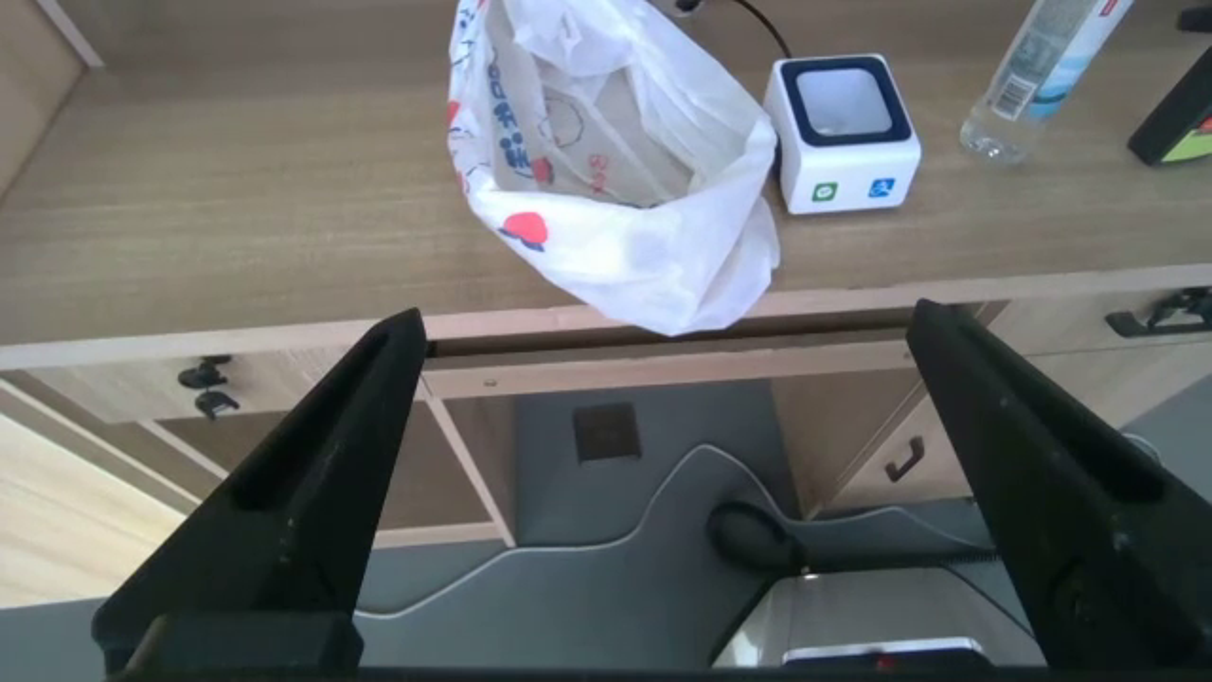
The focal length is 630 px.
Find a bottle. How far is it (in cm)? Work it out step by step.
Pixel: (1067, 29)
Opposite edges: (1012, 49), (1071, 90)
Span in the image = √((1071 - 1012)² + (90 - 49)²) = 72 px
Physical span ≈ 5.3 cm
Distance from the camera = focal length × physical span / span in the image = 630 × 5.3 / 72 = 46.4 cm
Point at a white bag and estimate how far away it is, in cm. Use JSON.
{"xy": [612, 135], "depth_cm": 54.4}
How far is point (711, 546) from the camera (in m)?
1.054
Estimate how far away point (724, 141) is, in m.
0.500
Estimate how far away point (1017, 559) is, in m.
0.094
